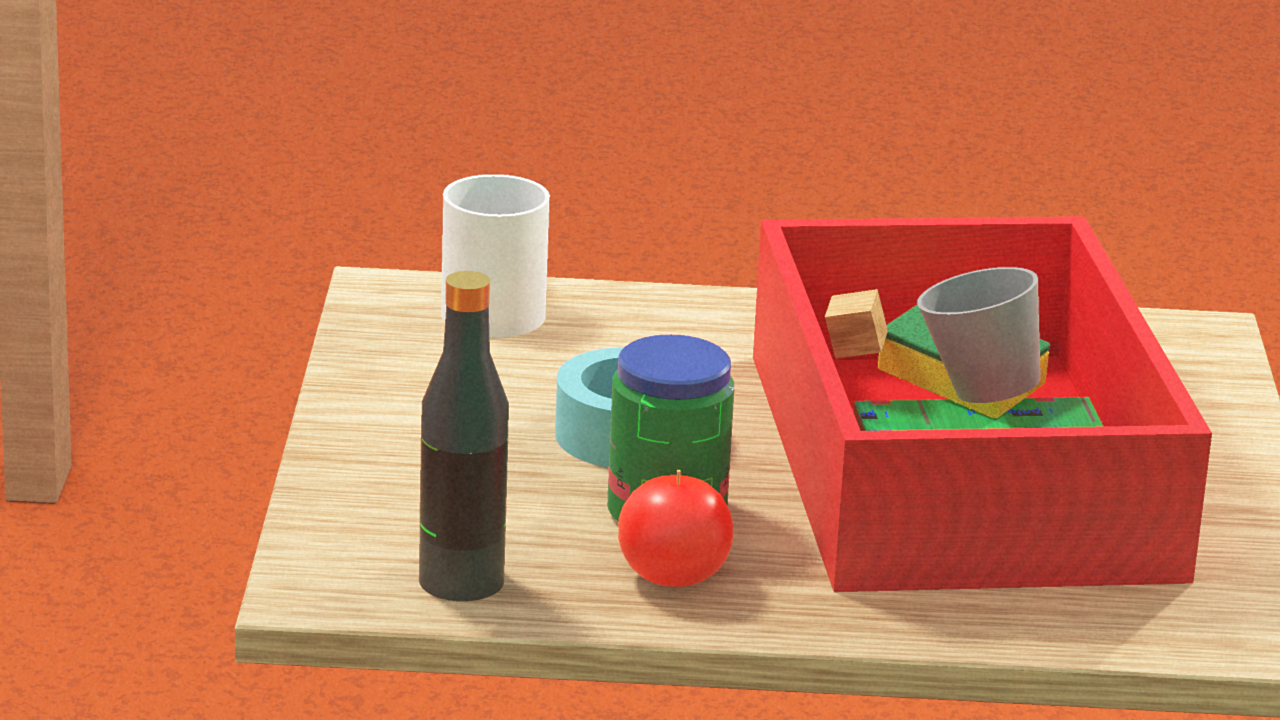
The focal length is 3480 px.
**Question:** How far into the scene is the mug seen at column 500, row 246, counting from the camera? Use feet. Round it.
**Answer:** 9 ft

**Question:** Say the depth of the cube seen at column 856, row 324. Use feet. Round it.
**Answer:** 9 ft

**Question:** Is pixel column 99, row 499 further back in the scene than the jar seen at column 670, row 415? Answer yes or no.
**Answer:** Yes

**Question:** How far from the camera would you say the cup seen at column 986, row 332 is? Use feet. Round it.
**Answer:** 8 ft

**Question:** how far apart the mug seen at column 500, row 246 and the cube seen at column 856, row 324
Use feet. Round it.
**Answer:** 1 ft

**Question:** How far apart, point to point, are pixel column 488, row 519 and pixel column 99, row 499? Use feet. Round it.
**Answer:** 6 ft

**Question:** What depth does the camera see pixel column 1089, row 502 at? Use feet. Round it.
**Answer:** 8 ft

